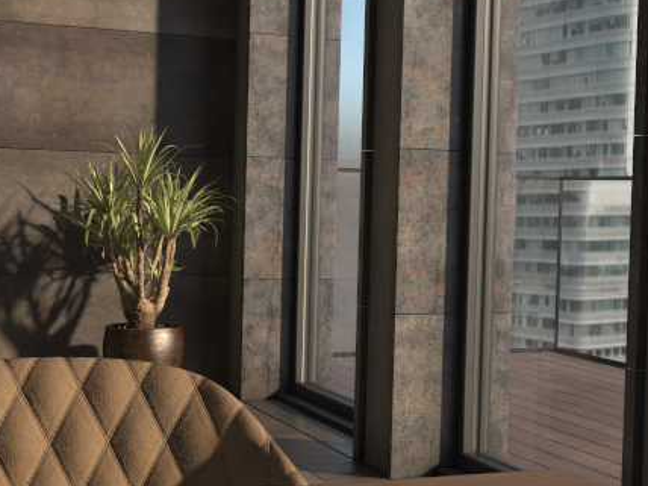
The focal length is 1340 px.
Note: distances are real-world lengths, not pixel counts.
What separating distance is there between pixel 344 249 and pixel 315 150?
2.07 ft

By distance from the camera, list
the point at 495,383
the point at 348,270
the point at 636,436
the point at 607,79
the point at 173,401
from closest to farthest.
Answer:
the point at 173,401 < the point at 636,436 < the point at 607,79 < the point at 495,383 < the point at 348,270

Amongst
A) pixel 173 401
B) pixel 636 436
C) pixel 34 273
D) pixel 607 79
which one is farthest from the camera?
pixel 34 273

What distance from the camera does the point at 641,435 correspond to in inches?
133

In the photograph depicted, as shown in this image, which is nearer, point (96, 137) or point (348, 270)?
point (348, 270)

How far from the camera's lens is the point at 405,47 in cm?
481

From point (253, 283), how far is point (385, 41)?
77.4 inches

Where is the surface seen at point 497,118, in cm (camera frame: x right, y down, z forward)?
(62, -44, 474)

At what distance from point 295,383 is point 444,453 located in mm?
1835

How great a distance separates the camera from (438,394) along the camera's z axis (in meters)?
4.91

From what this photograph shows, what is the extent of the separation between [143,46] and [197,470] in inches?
214

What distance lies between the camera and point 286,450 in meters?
5.39

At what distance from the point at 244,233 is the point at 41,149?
1.05 meters

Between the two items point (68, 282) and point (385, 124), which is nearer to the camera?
point (385, 124)

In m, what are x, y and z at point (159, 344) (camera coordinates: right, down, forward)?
(-0.75, 0.47, 6.29)

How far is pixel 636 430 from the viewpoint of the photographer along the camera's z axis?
3363mm

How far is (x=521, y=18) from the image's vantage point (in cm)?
458

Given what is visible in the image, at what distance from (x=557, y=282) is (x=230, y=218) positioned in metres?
2.91

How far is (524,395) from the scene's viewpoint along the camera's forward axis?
4.52 m

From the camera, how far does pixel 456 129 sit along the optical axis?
4.89 metres

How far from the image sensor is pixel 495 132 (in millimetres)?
4753

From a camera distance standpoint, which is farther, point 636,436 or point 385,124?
point 385,124

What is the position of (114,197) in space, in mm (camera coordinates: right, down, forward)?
(-959, -209, 6287)
